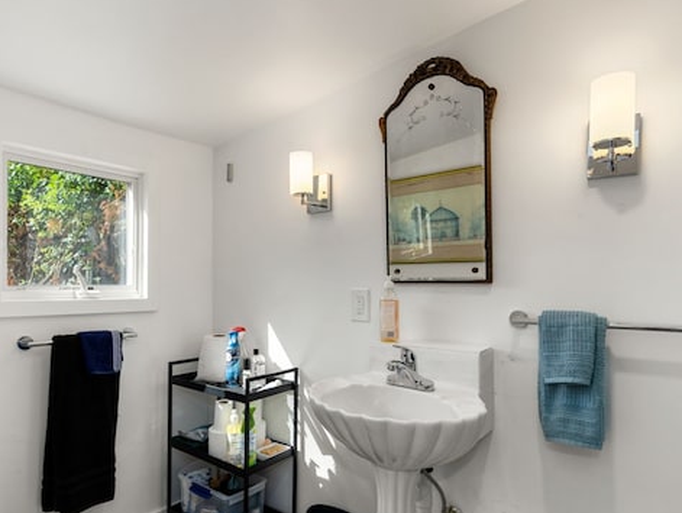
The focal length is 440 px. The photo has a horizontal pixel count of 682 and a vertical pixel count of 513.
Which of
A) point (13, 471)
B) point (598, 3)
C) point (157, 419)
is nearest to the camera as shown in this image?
point (598, 3)

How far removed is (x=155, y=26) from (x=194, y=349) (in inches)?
58.9

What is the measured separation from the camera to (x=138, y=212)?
2.10m

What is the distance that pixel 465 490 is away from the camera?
4.68 feet

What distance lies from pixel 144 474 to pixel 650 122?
2.35 meters

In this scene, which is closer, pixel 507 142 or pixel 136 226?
pixel 507 142

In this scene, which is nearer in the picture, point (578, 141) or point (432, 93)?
point (578, 141)

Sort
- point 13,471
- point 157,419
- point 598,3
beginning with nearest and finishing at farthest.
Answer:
point 598,3
point 13,471
point 157,419

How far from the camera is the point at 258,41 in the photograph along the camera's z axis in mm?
1502

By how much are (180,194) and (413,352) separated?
147 cm

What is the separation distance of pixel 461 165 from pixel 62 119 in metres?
1.63

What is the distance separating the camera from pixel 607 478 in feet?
3.97

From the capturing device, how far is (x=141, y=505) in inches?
76.6

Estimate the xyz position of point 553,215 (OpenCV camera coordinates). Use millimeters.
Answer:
(612, -113, 1354)

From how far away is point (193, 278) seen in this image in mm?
2266

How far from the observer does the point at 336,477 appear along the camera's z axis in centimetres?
176

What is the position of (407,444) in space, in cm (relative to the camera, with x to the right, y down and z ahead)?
(17, 48, 111)

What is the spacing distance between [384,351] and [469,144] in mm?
751

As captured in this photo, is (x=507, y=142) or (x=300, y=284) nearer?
(x=507, y=142)

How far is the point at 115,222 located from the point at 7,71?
0.73 m

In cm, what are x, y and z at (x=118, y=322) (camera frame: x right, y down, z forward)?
(-104, 31, 193)

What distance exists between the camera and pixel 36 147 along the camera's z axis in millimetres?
1718

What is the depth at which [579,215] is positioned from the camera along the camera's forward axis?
4.29ft
